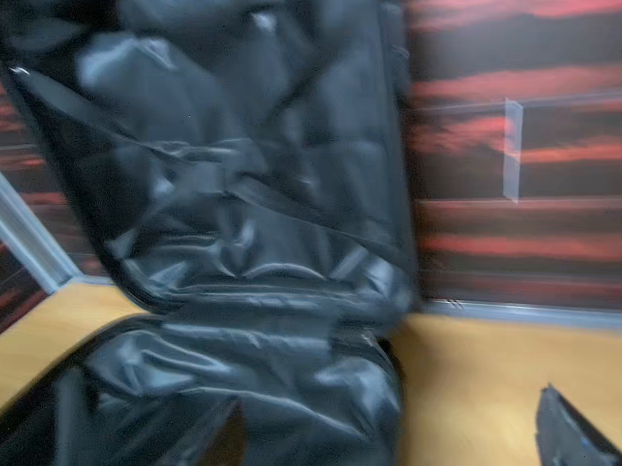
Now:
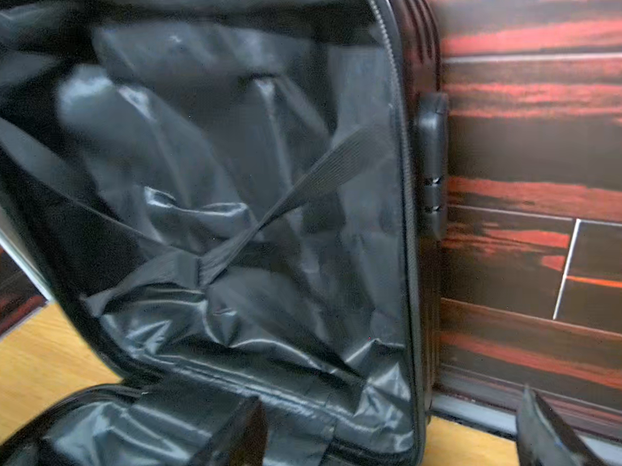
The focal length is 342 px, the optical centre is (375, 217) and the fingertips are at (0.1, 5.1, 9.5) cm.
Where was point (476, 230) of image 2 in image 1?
[438, 129]
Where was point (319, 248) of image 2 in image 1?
[316, 161]
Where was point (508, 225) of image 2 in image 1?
[464, 118]
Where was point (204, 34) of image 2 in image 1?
out of view
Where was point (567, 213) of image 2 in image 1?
[506, 98]
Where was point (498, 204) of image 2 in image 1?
[453, 101]
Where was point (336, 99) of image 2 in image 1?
[321, 23]
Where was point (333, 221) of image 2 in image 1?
[325, 138]
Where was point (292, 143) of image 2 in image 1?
[288, 64]
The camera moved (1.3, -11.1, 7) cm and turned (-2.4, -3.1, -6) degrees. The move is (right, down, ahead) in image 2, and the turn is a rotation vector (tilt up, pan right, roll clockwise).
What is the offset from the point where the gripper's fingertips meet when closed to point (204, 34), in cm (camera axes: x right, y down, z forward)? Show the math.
In image 1: out of view, so can't triangulate
Depth ≈ 23.4 cm
Right of the camera ≈ -11.8 cm
Down from the camera ≈ -11.7 cm
From the fingertips = (right, down, depth) - fingertips = (-11.8, -11.7, 23.4) - (0.1, 5.1, 9.5) = (-11.9, -16.8, 13.9) cm
Between the fingers? no
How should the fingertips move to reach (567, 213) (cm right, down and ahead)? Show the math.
In image 1: (506, 98)
Lens distortion: small, but non-square pixels can throw off triangulation
Depth ≈ 27.2 cm
Right of the camera = (x - centre x) * depth / focal length = (567 - 375) * 27.2 / 342 = 15.3 cm
Down from the camera = (y - centre y) * depth / focal length = (213 - 217) * 27.2 / 342 = -0.3 cm
From the fingertips = (right, down, depth) - fingertips = (15.3, -0.3, 27.2) - (0.1, 5.1, 9.5) = (15.2, -5.4, 17.7) cm
Between the fingers? no
